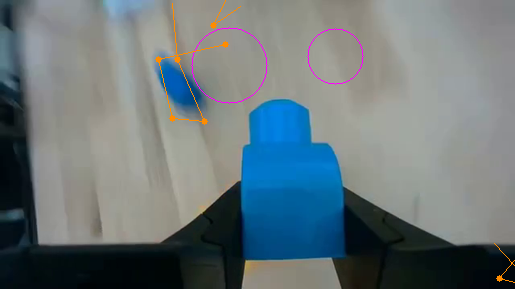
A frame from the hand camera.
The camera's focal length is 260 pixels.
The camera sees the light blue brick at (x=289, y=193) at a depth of eight centimetres.
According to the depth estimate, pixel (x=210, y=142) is twenty-five centimetres from the camera.
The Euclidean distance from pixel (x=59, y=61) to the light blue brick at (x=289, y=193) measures thirty-nine centimetres.
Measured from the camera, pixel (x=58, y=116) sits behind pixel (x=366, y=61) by nine centimetres.
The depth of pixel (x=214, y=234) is six centimetres.
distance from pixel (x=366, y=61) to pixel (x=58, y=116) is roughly thirty-five centimetres
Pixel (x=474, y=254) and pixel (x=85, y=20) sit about forty-two centimetres from each other.
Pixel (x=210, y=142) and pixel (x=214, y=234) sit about twenty centimetres from each other.
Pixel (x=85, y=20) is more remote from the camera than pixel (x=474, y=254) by twenty-nine centimetres.
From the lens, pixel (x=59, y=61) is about thirty-three centimetres away.
